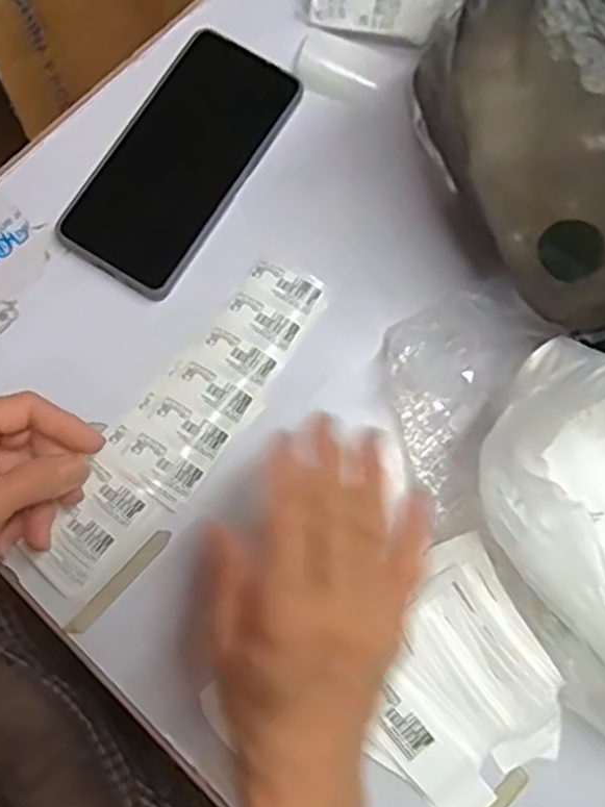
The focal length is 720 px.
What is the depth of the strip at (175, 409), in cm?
41.0
